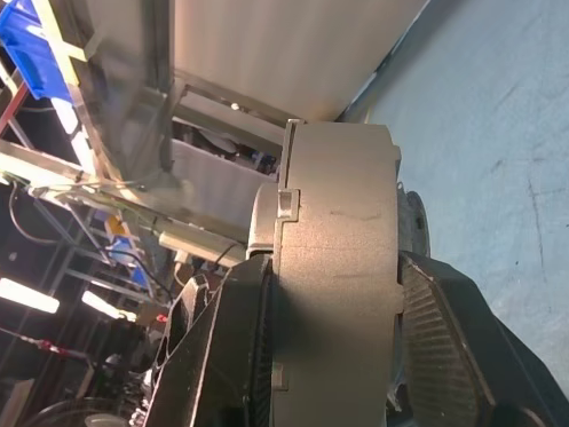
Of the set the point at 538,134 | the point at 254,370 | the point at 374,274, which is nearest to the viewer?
the point at 254,370

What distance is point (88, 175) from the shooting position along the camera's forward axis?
2.791 ft

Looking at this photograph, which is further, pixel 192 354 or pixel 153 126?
pixel 153 126

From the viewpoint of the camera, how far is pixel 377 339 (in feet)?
0.29

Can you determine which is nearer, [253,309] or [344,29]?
[253,309]

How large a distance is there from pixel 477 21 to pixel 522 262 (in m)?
0.32

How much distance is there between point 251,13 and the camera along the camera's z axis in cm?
83.9

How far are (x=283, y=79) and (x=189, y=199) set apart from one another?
32.4 cm

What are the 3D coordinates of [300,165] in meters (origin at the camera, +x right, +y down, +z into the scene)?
(0.004, -0.011, 0.103)

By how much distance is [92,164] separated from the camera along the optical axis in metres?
0.82

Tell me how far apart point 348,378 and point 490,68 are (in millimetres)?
386

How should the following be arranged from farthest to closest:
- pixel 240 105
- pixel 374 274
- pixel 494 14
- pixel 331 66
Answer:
pixel 240 105 → pixel 331 66 → pixel 494 14 → pixel 374 274

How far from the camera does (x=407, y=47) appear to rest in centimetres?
73.2

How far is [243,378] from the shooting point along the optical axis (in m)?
0.06

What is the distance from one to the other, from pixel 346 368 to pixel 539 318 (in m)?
0.19

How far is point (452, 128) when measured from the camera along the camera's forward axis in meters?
0.43

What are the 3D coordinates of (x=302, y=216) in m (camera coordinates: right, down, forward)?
(0.004, 0.001, 0.097)

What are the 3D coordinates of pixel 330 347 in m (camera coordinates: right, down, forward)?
(0.009, 0.027, 0.091)

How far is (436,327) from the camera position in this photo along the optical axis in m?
0.07

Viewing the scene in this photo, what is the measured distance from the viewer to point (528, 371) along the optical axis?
0.06 meters

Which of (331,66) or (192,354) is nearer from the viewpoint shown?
(192,354)

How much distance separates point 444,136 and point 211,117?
0.74 metres
